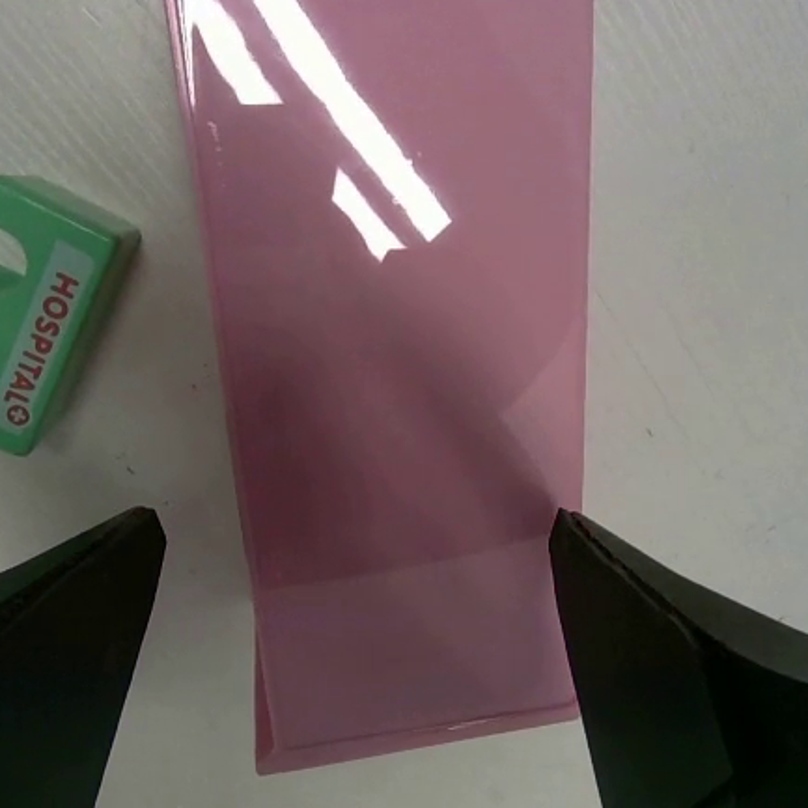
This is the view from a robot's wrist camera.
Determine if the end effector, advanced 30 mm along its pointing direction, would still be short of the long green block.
yes
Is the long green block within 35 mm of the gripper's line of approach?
no
